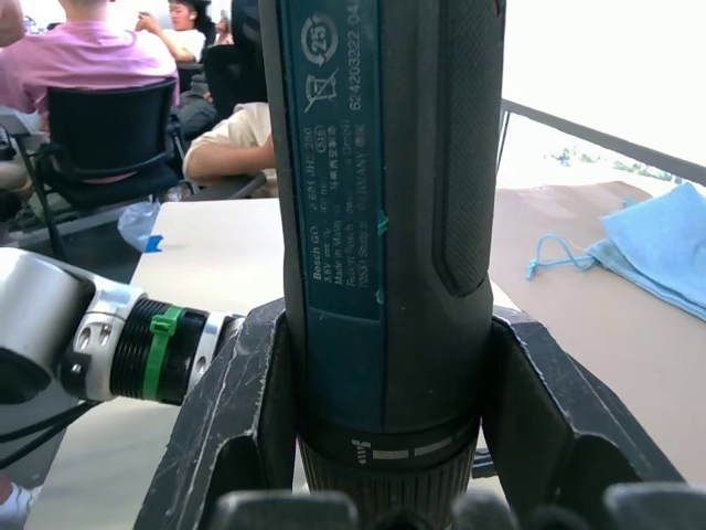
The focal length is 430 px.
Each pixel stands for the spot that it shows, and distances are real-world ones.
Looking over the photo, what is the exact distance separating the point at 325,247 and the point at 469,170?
0.02m

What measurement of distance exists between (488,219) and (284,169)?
3.1 centimetres

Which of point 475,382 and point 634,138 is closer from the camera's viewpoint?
point 475,382

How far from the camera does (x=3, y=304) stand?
0.694ft

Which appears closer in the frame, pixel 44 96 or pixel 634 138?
pixel 634 138

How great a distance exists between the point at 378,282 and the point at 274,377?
0.02 meters

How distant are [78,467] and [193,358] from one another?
0.379 feet

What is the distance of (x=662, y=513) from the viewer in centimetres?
4.7

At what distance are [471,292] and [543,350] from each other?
16mm

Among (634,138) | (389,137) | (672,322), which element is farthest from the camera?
(634,138)

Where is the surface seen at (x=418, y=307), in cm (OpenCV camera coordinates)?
(0.9, 0.7, 6.4)

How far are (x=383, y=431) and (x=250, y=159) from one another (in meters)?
0.96

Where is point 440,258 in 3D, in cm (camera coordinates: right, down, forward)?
(1.2, 0.0, 6.3)

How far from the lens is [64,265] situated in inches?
9.41

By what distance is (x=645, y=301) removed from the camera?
44.6 centimetres

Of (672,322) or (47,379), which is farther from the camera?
(672,322)

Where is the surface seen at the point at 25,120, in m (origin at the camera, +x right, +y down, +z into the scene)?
(-0.959, -0.401, 1.240)

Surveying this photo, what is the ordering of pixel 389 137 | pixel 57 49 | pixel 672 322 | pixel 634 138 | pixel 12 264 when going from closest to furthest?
pixel 389 137 < pixel 12 264 < pixel 672 322 < pixel 634 138 < pixel 57 49

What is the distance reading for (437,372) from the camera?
7.0cm

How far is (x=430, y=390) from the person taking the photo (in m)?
0.07

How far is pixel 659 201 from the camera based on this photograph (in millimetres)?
515

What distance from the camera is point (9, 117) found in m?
1.22

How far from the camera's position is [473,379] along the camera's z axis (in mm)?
76
